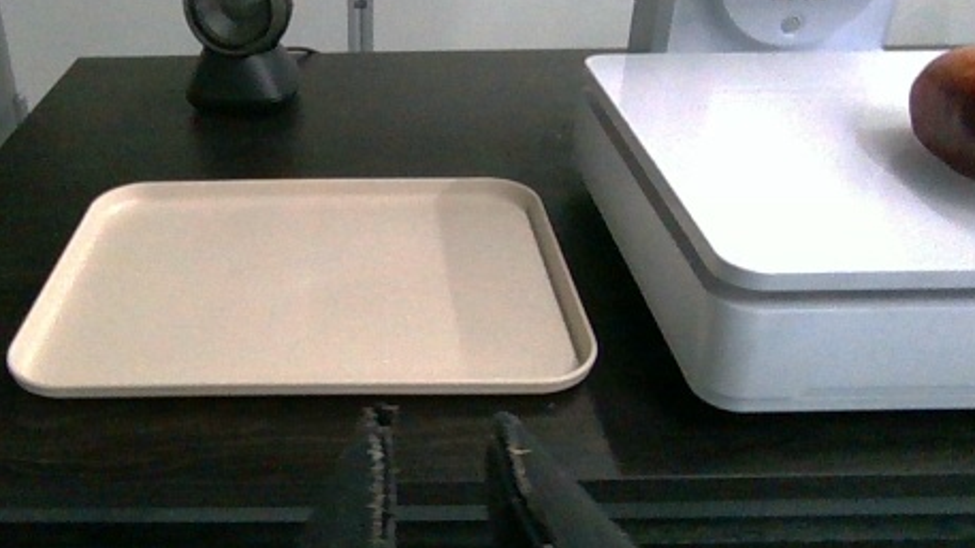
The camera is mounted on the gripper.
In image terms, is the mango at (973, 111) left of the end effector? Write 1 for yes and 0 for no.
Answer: 0
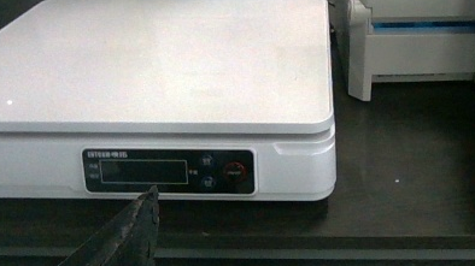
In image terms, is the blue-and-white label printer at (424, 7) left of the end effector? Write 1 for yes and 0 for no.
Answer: 0
